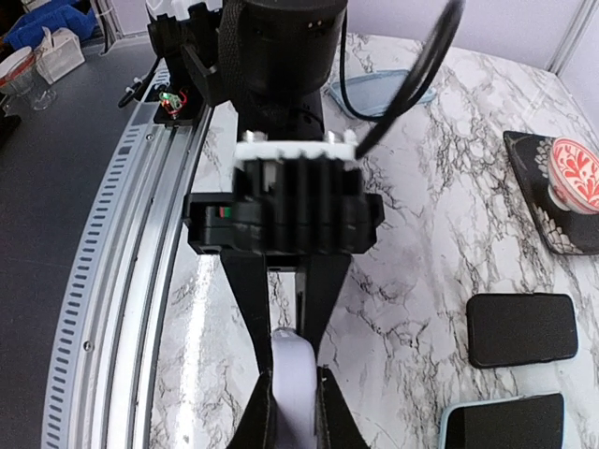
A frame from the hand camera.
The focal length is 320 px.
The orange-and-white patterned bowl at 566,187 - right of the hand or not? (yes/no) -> Yes
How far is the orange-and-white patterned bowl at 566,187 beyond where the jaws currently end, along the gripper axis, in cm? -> 20.7 cm
